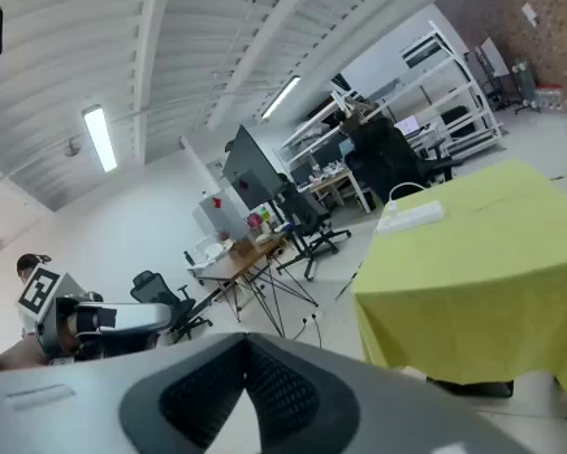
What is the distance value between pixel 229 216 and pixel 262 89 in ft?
8.114

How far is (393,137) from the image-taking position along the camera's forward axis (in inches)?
54.68

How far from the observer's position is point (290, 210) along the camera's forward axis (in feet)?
7.991

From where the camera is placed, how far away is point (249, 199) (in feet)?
8.410

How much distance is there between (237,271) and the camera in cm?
126.3

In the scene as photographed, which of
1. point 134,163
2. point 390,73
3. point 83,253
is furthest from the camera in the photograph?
point 390,73

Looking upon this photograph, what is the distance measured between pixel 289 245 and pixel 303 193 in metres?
1.474

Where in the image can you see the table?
(498, 264)

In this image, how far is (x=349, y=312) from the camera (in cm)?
140.3

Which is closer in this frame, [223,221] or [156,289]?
[156,289]

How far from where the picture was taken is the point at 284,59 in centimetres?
287.1

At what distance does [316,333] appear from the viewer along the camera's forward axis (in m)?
1.367

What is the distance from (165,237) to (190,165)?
143.1 cm

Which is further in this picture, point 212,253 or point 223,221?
point 223,221

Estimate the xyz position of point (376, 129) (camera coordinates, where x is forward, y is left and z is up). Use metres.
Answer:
(1.305, -0.680, 0.692)

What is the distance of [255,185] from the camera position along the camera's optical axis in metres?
2.138

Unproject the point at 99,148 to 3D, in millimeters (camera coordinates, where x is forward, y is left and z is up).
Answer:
(1439, 1883, 863)

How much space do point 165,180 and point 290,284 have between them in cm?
269.3
